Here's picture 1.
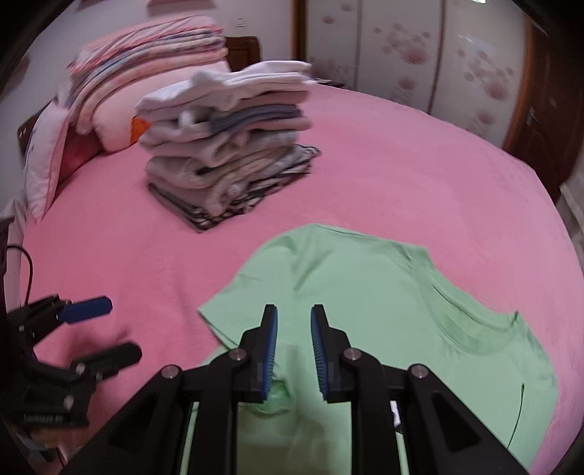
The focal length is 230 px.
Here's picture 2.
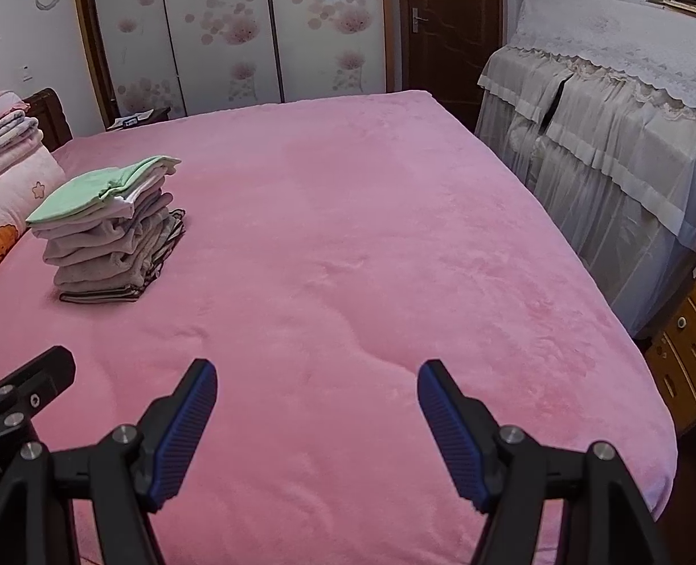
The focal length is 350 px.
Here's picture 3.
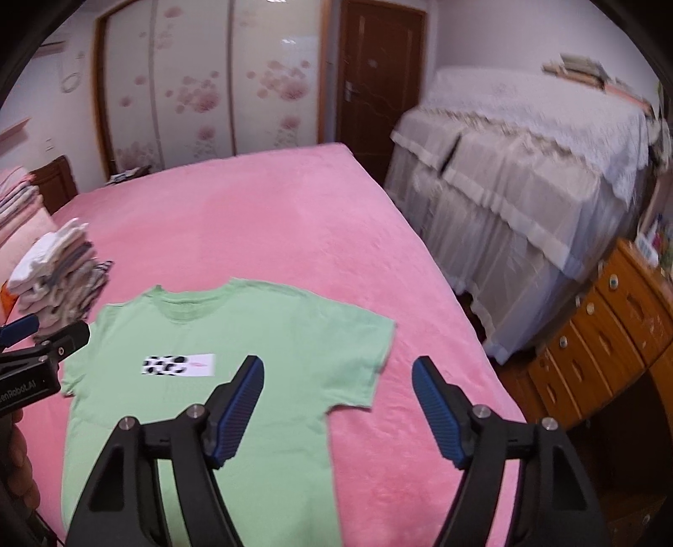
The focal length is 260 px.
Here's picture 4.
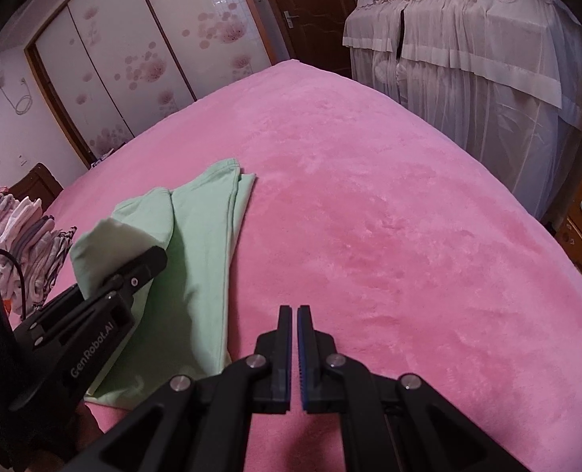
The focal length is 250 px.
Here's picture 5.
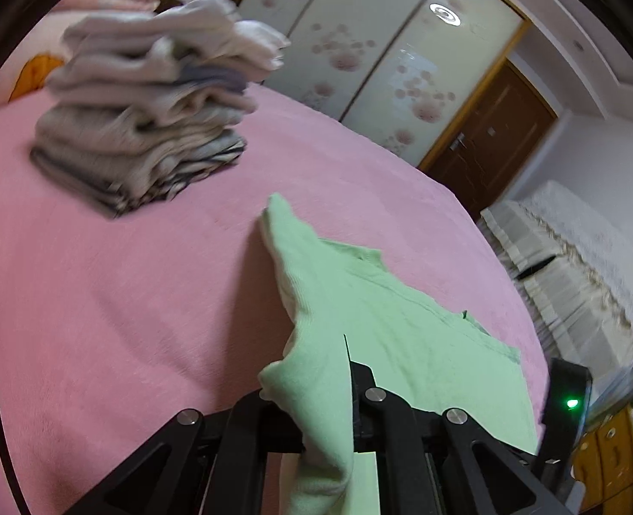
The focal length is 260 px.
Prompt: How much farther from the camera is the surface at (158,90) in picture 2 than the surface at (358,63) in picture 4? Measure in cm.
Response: 59.6 cm

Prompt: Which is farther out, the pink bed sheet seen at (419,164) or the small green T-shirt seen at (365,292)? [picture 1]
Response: The pink bed sheet

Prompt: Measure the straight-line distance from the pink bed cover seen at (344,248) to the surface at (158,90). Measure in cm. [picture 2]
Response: 224.9 cm

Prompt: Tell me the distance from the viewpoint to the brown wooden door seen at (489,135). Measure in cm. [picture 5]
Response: 208.1 cm

